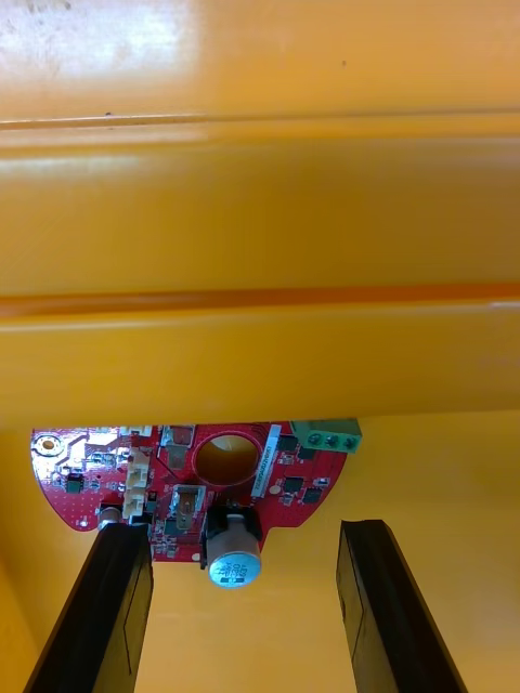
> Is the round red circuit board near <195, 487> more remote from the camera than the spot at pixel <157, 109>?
yep
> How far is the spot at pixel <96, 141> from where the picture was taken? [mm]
42 mm
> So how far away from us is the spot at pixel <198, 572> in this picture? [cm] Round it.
16 cm
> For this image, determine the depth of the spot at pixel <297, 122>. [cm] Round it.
10 cm
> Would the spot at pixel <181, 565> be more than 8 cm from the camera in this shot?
yep
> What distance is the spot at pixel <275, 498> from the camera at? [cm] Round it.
14 cm
